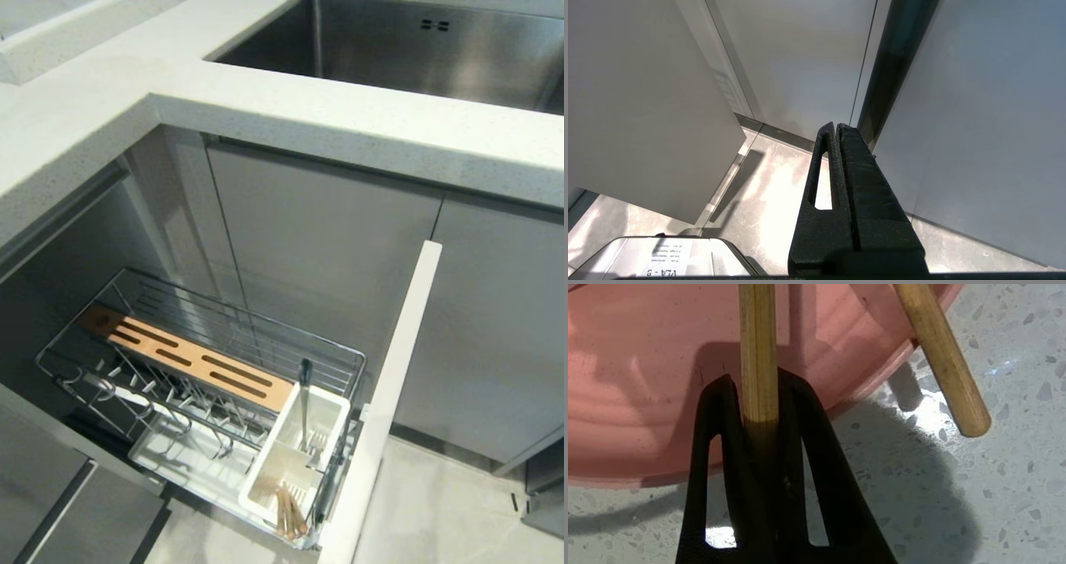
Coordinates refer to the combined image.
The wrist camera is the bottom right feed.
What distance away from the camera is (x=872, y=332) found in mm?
147

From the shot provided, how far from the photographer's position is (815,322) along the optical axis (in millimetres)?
152

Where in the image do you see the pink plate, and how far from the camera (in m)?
[613, 394], 0.154 m

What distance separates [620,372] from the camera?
0.506ft

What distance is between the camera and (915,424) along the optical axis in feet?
0.546

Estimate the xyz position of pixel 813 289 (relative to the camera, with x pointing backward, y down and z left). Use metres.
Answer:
(-0.152, -0.040, 0.002)

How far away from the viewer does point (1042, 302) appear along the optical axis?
16.5cm

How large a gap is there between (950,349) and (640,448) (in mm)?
89

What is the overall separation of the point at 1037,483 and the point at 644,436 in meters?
0.121

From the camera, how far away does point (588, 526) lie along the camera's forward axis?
0.547 feet

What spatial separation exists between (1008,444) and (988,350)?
0.029 meters

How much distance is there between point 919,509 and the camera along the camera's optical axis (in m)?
0.168

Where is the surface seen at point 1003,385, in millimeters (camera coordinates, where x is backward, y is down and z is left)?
(-166, -12, -55)

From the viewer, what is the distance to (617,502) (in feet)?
0.544

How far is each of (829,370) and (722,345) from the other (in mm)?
33
